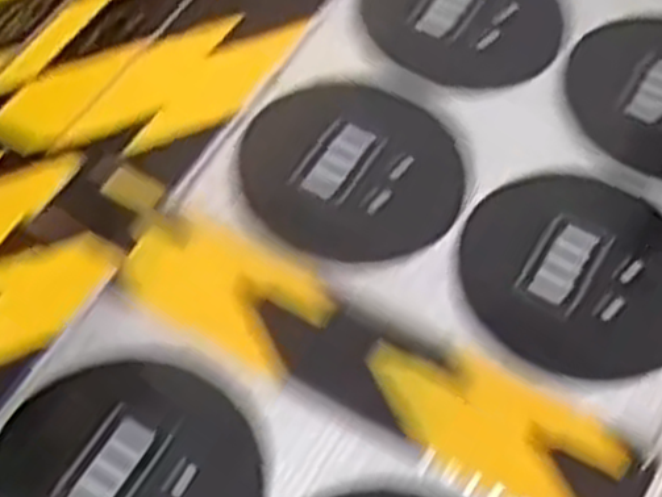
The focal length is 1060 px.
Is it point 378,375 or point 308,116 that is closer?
point 378,375

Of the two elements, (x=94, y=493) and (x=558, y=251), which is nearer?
(x=94, y=493)

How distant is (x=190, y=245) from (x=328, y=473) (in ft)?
0.468

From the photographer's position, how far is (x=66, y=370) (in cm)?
50.8

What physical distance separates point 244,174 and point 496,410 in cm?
18.8

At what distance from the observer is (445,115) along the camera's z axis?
0.600 m

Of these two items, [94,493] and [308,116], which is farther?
[308,116]

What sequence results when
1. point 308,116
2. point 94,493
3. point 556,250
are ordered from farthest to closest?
1. point 308,116
2. point 556,250
3. point 94,493

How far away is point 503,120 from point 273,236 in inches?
5.78

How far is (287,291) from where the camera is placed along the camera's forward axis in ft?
1.768

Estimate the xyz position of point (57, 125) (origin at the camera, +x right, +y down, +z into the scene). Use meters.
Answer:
(-0.152, -0.068, 0.598)

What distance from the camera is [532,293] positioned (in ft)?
1.753

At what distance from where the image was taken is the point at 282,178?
576mm

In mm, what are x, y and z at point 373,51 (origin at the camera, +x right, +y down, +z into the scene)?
(24, -114, 615)

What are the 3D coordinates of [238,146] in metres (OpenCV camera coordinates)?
(-0.050, -0.056, 0.586)

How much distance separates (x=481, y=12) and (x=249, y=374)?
0.901ft

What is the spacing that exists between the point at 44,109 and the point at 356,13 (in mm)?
187

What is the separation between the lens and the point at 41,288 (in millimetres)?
538

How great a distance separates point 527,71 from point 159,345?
27.4 cm

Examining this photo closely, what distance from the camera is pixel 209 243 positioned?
55.3 centimetres

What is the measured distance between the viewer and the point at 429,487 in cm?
48.5

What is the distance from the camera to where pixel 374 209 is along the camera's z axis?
56.3 cm

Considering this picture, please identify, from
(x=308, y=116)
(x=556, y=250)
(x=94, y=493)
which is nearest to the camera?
(x=94, y=493)
